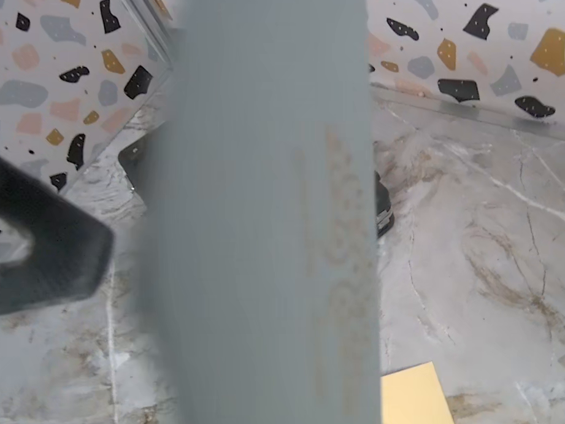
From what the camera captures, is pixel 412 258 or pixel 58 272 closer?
pixel 58 272

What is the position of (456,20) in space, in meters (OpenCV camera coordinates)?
(0.201, -0.202, 0.466)

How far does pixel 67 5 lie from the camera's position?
733mm

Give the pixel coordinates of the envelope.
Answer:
[264, 288]

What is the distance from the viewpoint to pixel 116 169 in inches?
26.87

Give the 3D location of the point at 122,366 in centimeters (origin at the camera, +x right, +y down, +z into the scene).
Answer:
(-16.4, 15.9, 48.6)

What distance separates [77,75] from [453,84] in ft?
1.877

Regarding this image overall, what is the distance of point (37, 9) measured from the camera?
70.7 centimetres

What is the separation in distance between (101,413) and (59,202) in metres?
0.431

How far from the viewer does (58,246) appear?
0.102 m

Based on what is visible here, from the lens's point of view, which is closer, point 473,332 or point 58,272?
point 58,272

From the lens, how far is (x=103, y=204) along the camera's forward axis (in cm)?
64.8

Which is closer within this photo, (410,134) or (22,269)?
(22,269)

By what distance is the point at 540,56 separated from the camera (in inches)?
16.93

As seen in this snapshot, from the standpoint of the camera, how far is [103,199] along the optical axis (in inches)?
25.76

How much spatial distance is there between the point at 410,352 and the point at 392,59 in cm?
37.4

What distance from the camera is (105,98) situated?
799mm

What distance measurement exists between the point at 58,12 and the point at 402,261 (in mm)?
607
